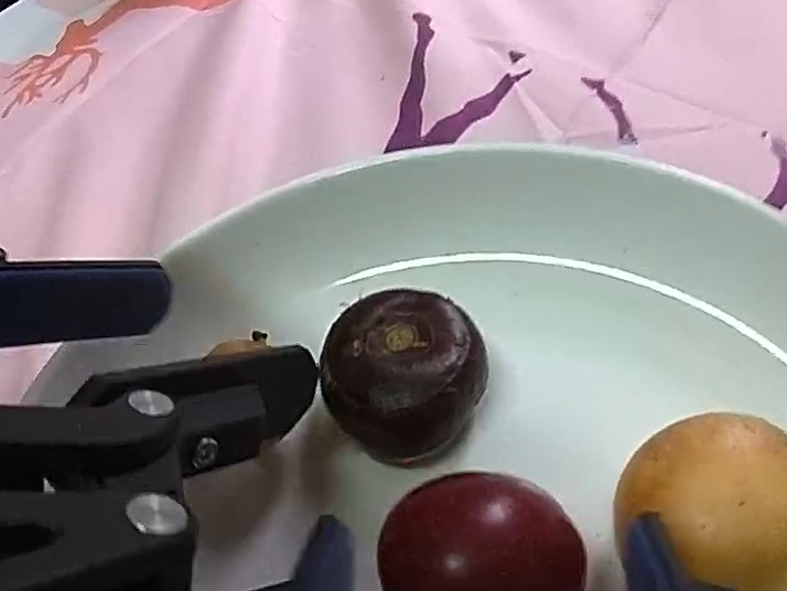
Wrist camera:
Of the tan round fruit at [735, 493] or the dark purple-brown fruit at [405, 358], which would a left-moving sweep hit last?
1. the tan round fruit
2. the dark purple-brown fruit

2.

If a box is put right beside the dark purple-brown fruit at [405, 358] on its right-hand side in the picture, is it horizontally closer to the tan round fruit at [735, 493] than the dark purple-brown fruit at [405, 358] is?
1. yes
2. no

1.

